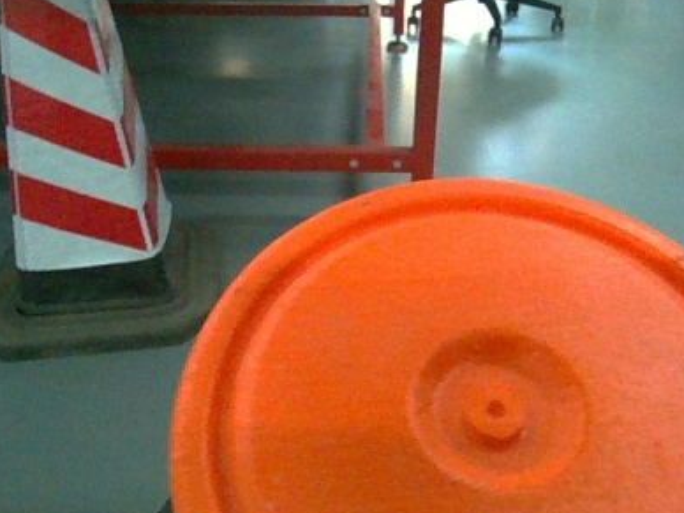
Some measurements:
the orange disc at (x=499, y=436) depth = 0.064 meters
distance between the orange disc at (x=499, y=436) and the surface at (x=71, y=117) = 1.031 meters
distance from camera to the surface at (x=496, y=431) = 0.064 meters
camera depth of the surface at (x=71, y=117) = 0.996 meters
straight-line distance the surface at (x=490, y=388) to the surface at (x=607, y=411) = 0.011 meters
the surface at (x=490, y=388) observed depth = 0.064 meters
